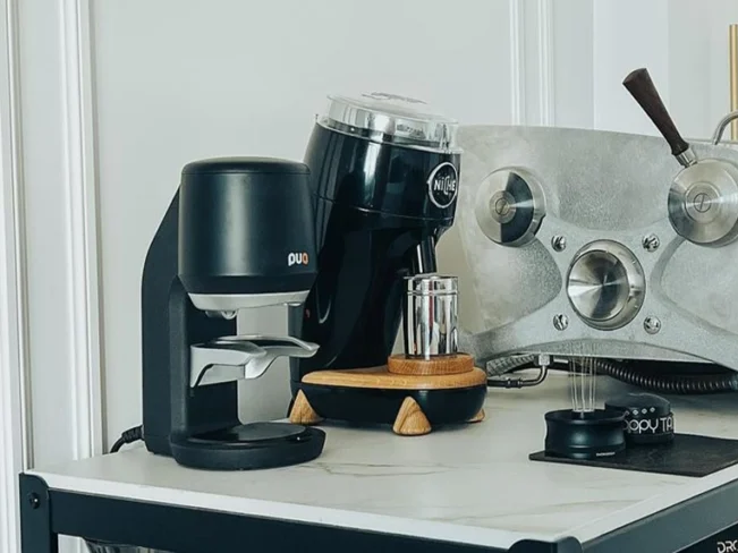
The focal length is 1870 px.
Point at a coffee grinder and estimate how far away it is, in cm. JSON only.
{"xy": [383, 272], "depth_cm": 177.8}
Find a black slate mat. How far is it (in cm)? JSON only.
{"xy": [675, 457], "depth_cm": 157.2}
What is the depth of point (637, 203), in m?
1.856
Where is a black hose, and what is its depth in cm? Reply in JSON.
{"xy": [669, 380], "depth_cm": 193.0}
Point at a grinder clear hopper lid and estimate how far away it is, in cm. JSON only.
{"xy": [390, 120], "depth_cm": 172.2}
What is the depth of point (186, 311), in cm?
158.7
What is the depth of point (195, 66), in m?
1.851
